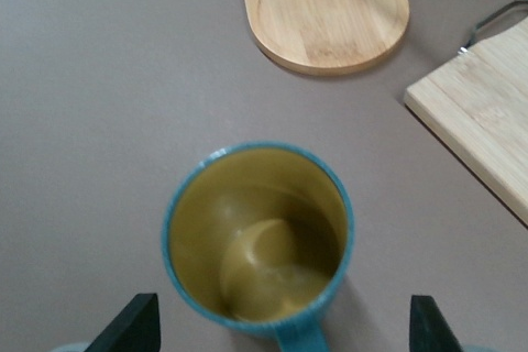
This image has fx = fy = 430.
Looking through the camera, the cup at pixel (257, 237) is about 276 millimetres away.
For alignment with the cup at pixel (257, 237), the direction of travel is left.
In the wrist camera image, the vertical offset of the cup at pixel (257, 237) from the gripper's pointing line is 2 millimetres up.
